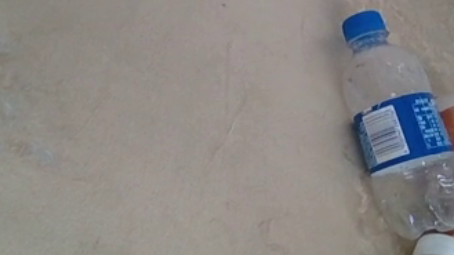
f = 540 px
Is the blue-capped bottle too wide for the robot's fingers, which open to 3 centimeters? Return JSON.
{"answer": true}
Can you confirm whether the blue label is wider than 2.4 centimeters? Return JSON.
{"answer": true}
What should the robot do to move the white cap at pixel (446, 246) to where the blue label at pixel (403, 128) is? Give the distances along the camera's left/right, up/down and forward/back. In centimeters, please. Positive means right and down and forward. Return JSON.
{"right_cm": -2.9, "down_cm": -7.7, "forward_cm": -0.3}
